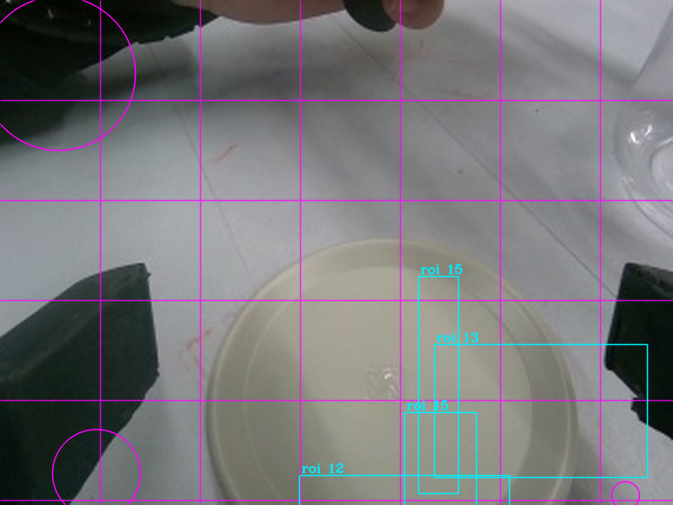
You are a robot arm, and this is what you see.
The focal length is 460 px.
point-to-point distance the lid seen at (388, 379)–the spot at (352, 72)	151 mm
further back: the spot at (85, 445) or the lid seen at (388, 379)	The lid seen at (388, 379)
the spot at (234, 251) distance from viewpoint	152 mm
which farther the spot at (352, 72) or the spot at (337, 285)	The spot at (352, 72)
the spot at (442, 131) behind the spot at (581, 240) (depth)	36 mm
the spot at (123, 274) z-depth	79 mm
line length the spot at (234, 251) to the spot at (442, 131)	93 mm
